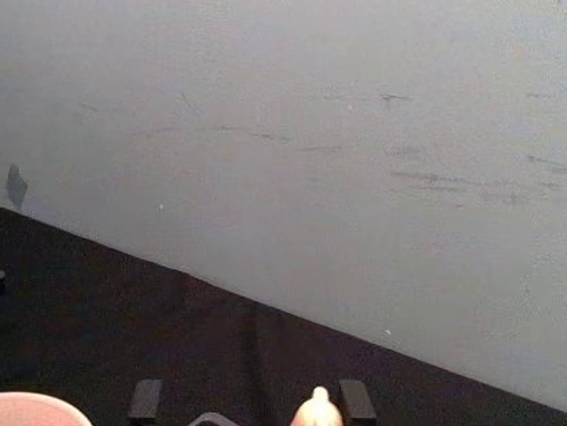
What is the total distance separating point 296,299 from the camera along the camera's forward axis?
0.541 metres

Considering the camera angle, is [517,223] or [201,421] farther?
[517,223]

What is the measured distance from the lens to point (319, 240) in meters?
0.505

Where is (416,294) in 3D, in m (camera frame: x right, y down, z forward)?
(0.113, 0.070, 0.465)

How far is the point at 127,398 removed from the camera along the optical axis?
1.356 feet

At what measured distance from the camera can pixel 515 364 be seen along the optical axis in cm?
43.4

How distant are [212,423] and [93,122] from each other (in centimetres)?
52.6

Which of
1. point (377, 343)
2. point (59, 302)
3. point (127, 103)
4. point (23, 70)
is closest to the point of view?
point (377, 343)

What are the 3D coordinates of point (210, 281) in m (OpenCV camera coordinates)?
(-0.084, 0.078, 0.603)

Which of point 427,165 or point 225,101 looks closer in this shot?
point 427,165

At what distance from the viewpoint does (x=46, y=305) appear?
0.544 metres

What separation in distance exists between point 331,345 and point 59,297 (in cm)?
30.1

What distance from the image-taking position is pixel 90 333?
492 millimetres

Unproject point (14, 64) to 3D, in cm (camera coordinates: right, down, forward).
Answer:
(-37.6, -20.9, 71.0)

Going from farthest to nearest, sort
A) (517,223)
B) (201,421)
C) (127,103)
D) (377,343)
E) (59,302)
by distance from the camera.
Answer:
(127,103), (59,302), (377,343), (517,223), (201,421)

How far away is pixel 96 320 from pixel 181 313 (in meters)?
0.086

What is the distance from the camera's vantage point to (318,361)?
45.5 cm

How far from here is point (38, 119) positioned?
0.715m

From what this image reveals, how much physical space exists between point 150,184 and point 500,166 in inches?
15.06

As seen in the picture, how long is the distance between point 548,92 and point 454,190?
0.303ft

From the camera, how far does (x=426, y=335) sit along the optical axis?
18.53 inches

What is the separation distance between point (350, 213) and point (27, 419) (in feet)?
1.000
